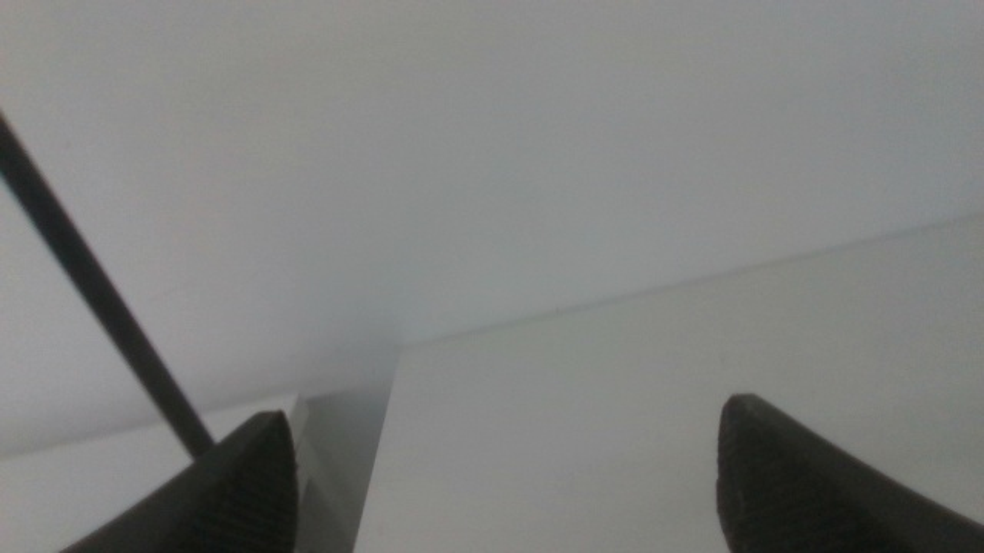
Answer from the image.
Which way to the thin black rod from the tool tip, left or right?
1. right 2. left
2

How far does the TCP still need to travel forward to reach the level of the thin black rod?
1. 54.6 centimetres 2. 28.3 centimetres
2

